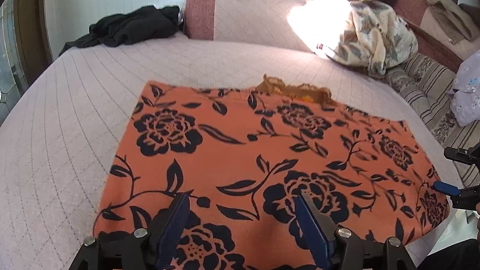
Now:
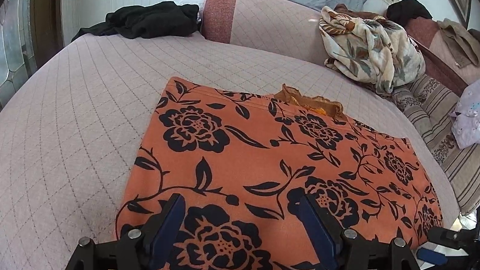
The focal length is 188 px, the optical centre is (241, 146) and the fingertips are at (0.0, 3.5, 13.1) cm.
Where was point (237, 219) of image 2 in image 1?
[209, 222]
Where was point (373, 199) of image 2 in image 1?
[366, 189]
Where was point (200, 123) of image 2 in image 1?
[174, 125]
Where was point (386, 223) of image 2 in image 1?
[382, 215]
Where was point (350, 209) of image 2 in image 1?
[338, 204]
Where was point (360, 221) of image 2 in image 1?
[350, 216]
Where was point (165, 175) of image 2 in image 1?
[136, 181]
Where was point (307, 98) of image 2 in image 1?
[292, 87]
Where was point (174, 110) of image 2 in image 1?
[149, 115]
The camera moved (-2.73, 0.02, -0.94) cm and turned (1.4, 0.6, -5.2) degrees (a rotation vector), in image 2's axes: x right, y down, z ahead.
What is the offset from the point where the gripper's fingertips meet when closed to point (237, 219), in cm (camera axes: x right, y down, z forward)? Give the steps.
In image 1: (209, 222)
Lens distortion: too large to triangulate
Depth ~ 13.4 cm
Right of the camera ~ -0.3 cm
Down from the camera ~ 5.5 cm
Offset = (right, down, depth) - fingertips = (-0.3, 5.5, 13.4) - (0.0, 3.5, 13.1) = (-0.3, 2.0, 0.3) cm
If I closed now, would that point be between the fingertips? no
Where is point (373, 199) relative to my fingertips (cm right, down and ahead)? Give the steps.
In image 1: (366, 189)
Lens distortion: too large to triangulate
Depth ~ 17.0 cm
Right of the camera ~ 15.1 cm
Down from the camera ~ 6.1 cm
Offset = (right, down, depth) - fingertips = (15.1, 6.1, 17.0) - (0.0, 3.5, 13.1) = (15.1, 2.6, 3.9) cm
If I closed now, would that point be between the fingertips? no
